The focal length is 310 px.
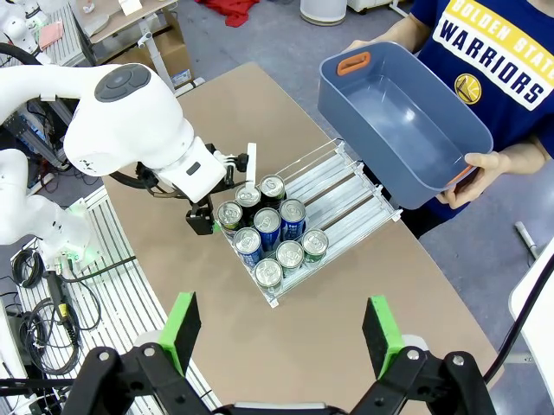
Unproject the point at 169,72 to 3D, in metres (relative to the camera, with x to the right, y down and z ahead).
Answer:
(-0.714, -0.957, 1.855)

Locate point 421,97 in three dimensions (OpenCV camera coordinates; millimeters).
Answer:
(277, -225, 520)

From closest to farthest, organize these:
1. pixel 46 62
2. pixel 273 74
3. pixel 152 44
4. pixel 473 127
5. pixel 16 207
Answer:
pixel 473 127, pixel 16 207, pixel 46 62, pixel 152 44, pixel 273 74

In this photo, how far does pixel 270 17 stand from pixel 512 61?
8.115ft

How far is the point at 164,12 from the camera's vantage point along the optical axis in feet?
5.516

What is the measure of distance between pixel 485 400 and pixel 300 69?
2.303m

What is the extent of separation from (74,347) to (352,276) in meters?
0.822

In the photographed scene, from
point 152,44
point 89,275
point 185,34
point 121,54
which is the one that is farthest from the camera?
point 185,34

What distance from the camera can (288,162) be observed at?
80.3cm

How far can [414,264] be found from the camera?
2.281 ft

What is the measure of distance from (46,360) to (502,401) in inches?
89.72

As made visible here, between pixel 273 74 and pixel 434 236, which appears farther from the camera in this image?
pixel 273 74

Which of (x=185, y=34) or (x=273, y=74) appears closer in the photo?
(x=273, y=74)

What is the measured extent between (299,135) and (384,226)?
0.335m

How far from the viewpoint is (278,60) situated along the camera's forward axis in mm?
2119

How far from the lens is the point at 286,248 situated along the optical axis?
1.879ft

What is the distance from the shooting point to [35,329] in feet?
2.436

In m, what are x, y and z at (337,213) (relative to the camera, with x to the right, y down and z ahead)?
(0.147, -0.005, 0.742)

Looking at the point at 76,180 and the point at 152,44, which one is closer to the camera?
the point at 152,44

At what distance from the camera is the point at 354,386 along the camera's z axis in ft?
1.972

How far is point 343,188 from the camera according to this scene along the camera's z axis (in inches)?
30.12

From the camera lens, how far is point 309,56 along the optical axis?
212.9 centimetres

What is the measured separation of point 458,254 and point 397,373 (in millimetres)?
1871
